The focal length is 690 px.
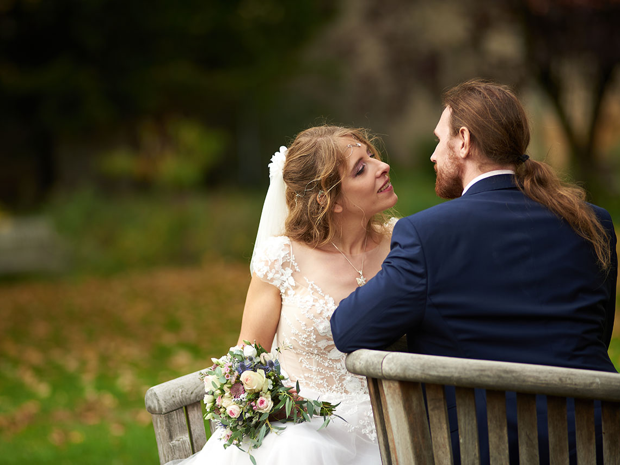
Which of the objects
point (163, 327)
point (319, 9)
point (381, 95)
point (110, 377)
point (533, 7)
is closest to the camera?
point (110, 377)

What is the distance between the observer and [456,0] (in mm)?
13986

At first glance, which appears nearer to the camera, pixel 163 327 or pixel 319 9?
pixel 163 327

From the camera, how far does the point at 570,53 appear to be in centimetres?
1338

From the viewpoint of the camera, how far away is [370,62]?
19.9 meters

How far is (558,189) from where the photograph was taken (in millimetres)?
2239

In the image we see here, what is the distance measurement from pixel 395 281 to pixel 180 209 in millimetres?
12339

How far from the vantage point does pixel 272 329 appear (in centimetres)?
290

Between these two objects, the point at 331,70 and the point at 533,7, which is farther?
the point at 331,70

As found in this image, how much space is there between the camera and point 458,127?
2299 mm

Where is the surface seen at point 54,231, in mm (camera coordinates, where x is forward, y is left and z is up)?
(13529, 5018, 16)

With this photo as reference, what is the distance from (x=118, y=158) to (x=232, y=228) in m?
7.85

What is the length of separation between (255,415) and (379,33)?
43.9 feet

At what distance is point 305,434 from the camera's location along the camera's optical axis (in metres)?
2.39

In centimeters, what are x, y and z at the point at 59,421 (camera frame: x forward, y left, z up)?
(584, 212, -160)

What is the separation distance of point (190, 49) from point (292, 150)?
15566 millimetres

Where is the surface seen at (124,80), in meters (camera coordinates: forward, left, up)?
(16.62, 4.46, 3.65)

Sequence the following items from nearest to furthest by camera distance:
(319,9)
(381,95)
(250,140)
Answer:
(381,95) → (319,9) → (250,140)

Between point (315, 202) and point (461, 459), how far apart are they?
4.70ft

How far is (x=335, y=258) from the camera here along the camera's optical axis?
305cm

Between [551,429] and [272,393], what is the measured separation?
912 millimetres

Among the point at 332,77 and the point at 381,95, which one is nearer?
the point at 381,95

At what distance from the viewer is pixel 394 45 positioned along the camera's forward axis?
14445 mm
